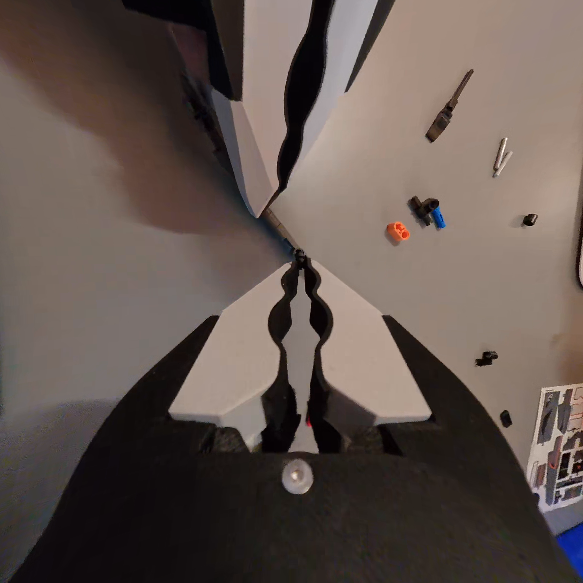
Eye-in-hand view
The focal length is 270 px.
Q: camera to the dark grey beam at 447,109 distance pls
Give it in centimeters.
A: 18.6 cm.
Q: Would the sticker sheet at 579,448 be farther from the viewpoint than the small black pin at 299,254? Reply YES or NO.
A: YES.
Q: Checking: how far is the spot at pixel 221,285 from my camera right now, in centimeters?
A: 16.4 cm.
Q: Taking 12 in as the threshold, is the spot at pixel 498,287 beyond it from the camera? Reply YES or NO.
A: NO.
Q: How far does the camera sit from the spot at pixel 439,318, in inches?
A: 8.5 in.
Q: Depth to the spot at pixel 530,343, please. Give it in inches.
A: 9.9 in.
